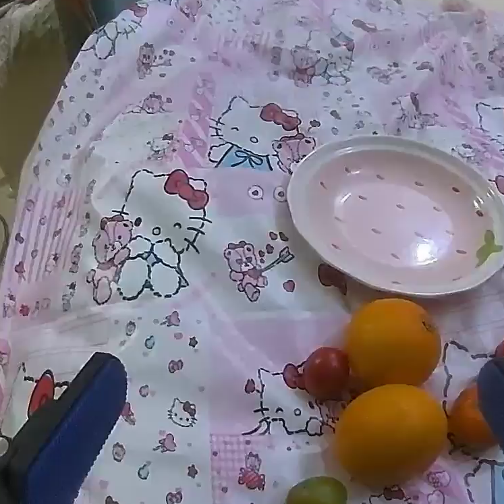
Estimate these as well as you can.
To fit around the red tomato at (326, 371), the fingers should spread three centimetres.
Measured from the camera, the pink plate is thirty-eight centimetres away.
Along the camera's viewing axis, the red tomato at (326, 371) is twenty-four centimetres out.
Measured from the camera, the pink cartoon-print cloth is thirty-one centimetres away.
